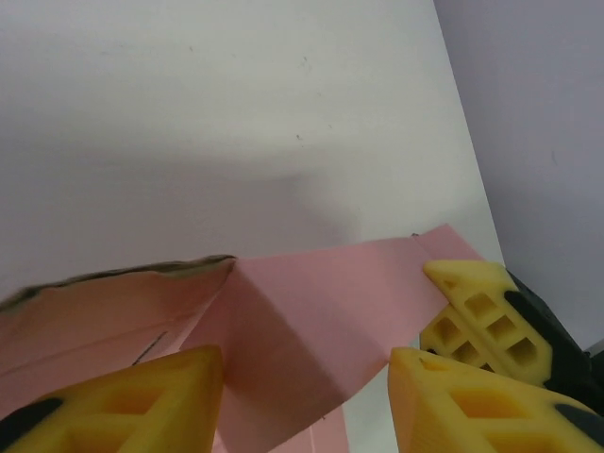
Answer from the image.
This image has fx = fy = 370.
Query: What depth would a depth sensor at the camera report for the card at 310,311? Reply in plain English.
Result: 10 cm or so.
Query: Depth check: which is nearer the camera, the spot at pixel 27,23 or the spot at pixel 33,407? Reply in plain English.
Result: the spot at pixel 33,407
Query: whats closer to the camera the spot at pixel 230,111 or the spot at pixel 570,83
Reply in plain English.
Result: The spot at pixel 230,111, I think.
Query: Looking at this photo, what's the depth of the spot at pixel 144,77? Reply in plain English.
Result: Roughly 20 cm.
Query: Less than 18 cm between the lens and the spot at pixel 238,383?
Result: Yes.
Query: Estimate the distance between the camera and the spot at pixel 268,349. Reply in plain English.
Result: Roughly 9 cm from the viewpoint.
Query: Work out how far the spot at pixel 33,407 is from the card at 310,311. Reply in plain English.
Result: Close to 6 cm.
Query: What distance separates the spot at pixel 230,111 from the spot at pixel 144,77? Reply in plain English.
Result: Roughly 6 cm in a straight line.
